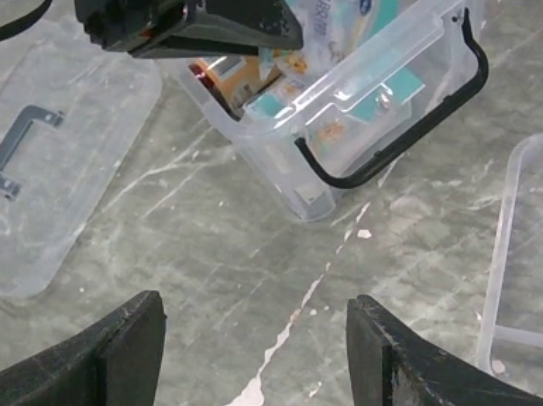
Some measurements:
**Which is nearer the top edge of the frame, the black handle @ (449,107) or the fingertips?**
the black handle @ (449,107)

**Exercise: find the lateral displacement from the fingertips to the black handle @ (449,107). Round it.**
9 centimeters right

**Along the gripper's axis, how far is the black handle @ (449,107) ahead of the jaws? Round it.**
about 16 centimeters

